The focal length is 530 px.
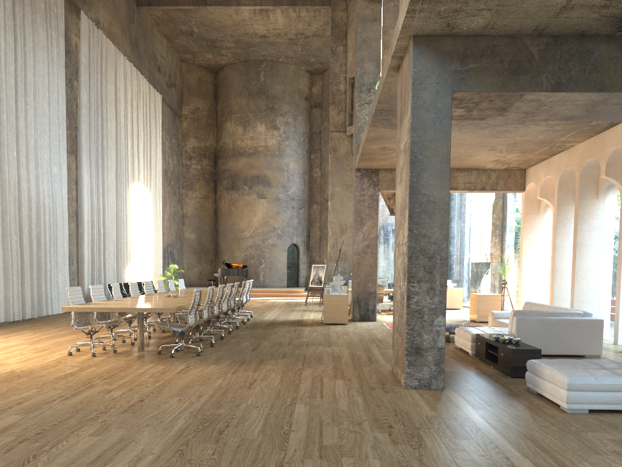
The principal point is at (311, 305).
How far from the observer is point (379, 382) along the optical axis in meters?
6.35

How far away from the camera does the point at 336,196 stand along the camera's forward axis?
20.3 metres

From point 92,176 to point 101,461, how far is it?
1443cm

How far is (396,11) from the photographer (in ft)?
52.7

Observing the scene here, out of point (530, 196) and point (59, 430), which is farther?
point (530, 196)

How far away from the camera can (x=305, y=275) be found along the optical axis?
28501 mm

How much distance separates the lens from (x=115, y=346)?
879 cm

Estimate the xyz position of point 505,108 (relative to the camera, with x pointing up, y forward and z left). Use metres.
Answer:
(2.34, 6.35, -2.32)

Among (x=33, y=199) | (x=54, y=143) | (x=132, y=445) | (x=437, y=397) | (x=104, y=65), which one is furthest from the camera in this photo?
(x=104, y=65)

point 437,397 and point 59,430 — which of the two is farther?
point 437,397

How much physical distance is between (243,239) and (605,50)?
882 inches

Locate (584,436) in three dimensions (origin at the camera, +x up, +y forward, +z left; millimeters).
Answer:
(-1062, 4348, -2229)

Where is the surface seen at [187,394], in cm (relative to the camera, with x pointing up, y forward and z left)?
(-94, 565, 131)

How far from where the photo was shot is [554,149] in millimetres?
11111

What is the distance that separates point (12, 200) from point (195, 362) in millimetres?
7550

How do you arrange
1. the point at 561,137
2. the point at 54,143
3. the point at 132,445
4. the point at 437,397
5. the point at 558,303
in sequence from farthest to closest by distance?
the point at 54,143 → the point at 558,303 → the point at 561,137 → the point at 437,397 → the point at 132,445

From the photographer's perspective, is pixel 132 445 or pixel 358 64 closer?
pixel 132 445

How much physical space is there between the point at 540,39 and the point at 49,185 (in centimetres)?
1210

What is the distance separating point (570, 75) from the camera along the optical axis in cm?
574

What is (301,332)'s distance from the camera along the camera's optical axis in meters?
11.2

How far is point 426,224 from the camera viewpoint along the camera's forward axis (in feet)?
19.3

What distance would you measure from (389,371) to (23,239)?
32.1 ft

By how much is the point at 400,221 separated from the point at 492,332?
2.99 metres
